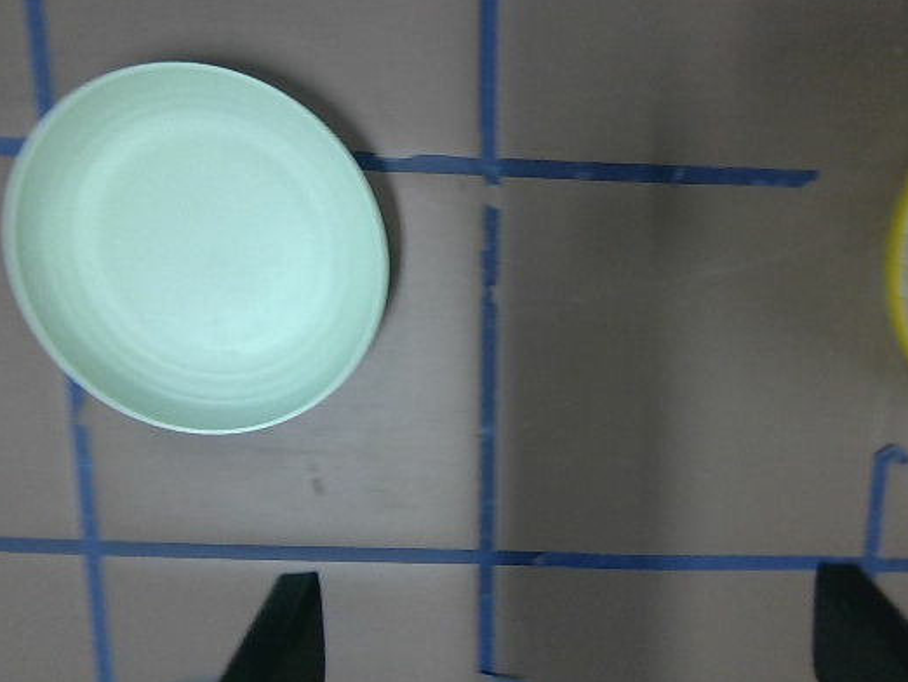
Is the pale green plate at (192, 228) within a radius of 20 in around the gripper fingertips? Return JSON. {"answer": true}
